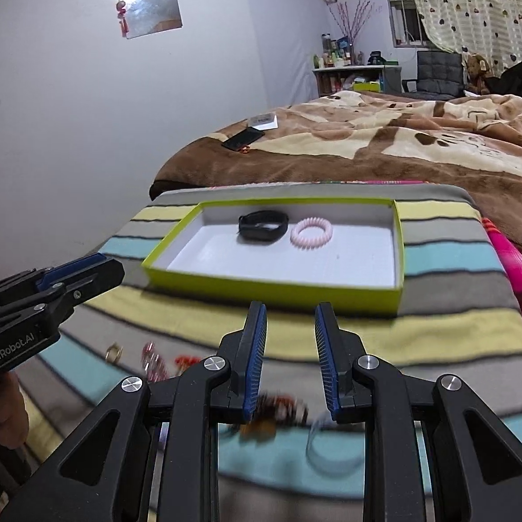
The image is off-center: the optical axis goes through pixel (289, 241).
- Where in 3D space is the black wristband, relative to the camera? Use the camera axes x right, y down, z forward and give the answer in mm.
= (-33, -22, 354)
